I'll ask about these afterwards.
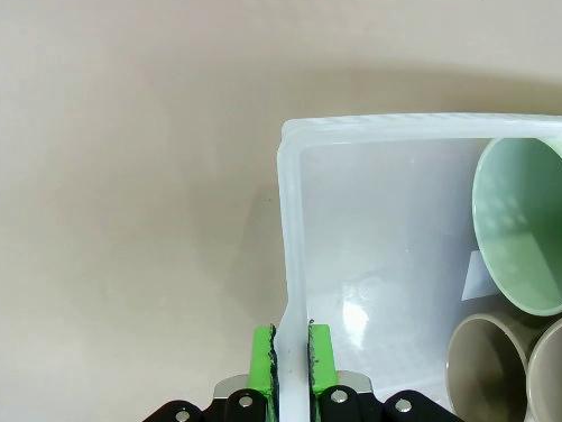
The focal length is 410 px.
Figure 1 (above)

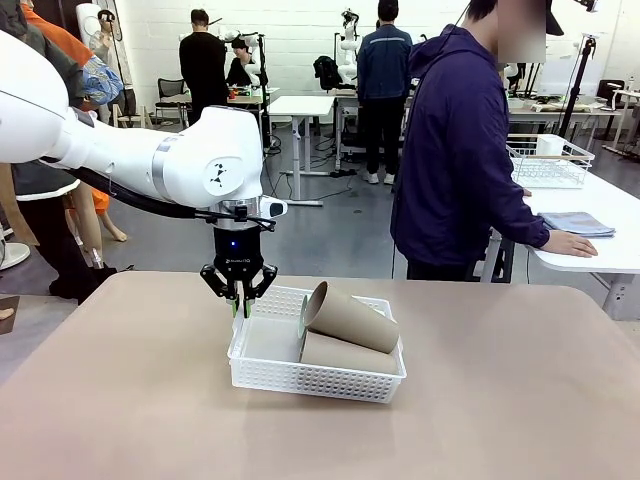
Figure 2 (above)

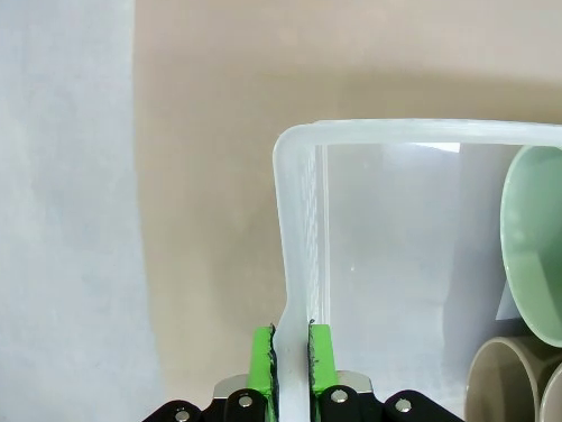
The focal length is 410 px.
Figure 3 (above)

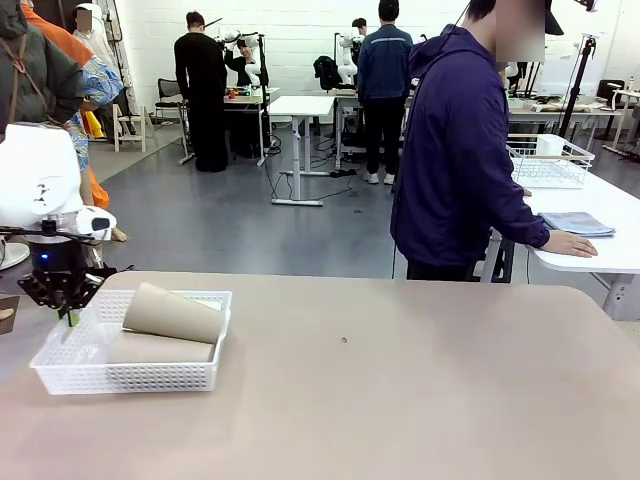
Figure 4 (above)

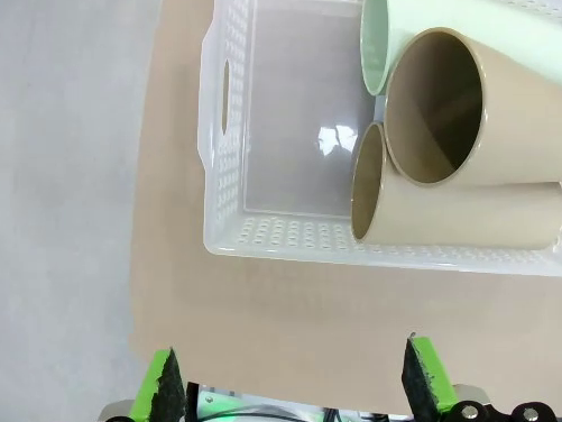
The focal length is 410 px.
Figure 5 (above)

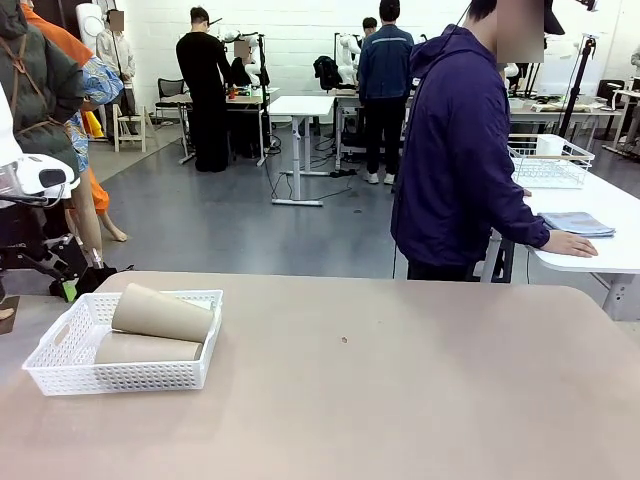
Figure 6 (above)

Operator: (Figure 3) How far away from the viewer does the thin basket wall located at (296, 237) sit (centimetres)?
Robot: 13.9
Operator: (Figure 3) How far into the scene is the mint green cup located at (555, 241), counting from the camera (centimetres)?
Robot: 18.0
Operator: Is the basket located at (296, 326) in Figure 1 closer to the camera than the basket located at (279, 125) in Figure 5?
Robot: Yes.
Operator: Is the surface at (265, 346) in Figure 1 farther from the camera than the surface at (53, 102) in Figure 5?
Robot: No.
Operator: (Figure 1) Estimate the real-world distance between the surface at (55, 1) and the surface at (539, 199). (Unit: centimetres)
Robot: 28.3
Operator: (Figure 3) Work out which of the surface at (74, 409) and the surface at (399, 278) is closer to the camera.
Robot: surface at (399, 278)
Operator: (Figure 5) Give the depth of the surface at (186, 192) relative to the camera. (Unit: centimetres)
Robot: 33.9
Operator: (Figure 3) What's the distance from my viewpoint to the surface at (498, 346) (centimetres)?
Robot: 19.9
